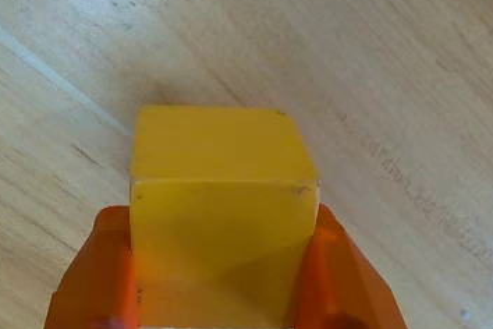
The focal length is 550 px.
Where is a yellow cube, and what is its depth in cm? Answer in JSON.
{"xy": [223, 207], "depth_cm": 11.7}
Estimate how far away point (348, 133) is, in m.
0.162
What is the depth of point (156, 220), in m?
0.119
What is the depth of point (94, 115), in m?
0.158
